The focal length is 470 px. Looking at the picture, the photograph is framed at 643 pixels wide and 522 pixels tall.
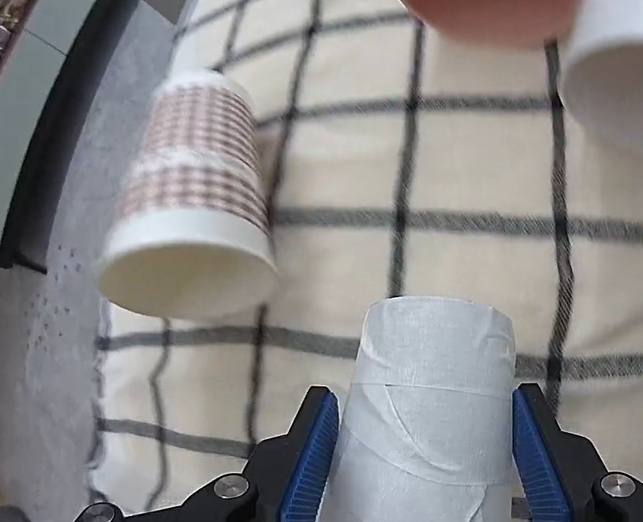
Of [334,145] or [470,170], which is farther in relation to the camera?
[334,145]

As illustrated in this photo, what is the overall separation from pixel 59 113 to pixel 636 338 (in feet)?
5.152

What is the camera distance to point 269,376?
19.0 cm

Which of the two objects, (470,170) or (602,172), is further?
(470,170)

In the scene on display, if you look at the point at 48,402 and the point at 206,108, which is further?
the point at 48,402

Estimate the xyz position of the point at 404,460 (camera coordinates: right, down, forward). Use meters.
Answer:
(0.017, 0.044, 0.094)

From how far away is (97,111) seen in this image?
4.321 feet

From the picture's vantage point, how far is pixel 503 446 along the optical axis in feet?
0.318

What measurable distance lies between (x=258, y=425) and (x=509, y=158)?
0.485ft

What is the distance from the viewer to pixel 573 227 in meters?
0.144

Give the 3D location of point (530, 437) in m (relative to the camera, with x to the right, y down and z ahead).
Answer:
(0.044, 0.038, 0.087)

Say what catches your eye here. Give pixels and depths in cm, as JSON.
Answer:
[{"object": "plaid-covered table", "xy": [417, 182], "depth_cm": 17.6}, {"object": "white tape-wrapped cup", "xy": [424, 441], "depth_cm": 9.4}, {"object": "checked paper cup", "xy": [195, 207], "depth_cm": 15.3}]

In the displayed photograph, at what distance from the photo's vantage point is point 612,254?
135mm

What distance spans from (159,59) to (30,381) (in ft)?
3.361

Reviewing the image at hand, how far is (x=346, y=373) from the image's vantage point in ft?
0.570

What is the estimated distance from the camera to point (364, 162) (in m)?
0.190

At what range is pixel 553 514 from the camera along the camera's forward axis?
68 mm

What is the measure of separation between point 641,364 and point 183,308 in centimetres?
18.1
